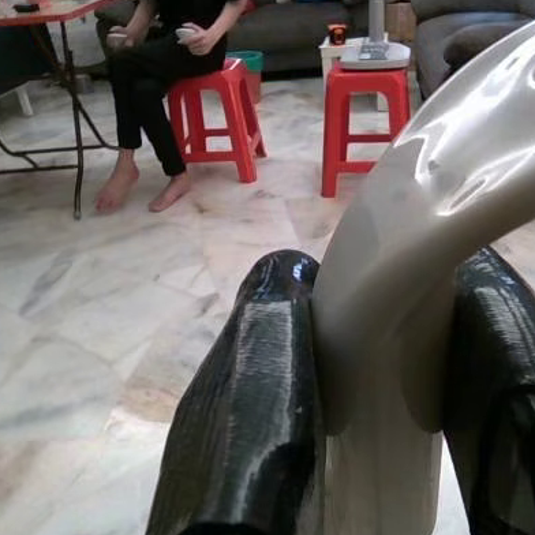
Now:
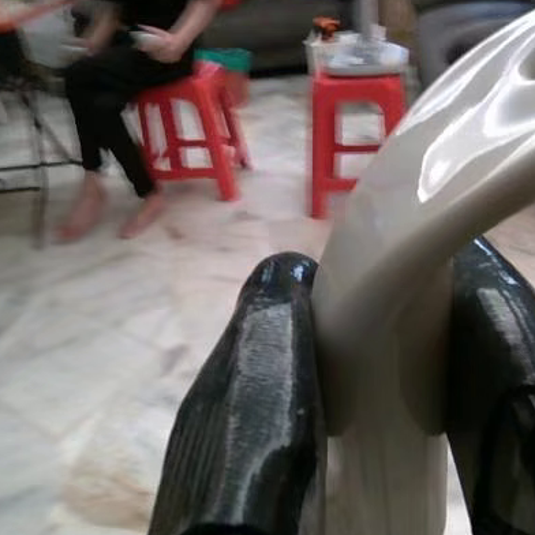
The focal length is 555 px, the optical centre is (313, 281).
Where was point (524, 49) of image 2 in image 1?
moved
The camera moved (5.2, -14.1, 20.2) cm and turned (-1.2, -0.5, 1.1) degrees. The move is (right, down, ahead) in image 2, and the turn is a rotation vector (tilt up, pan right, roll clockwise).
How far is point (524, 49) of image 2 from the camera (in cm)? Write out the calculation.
In image 1: it moved, so can't triangulate
Depth by eye ≈ 7.4 cm
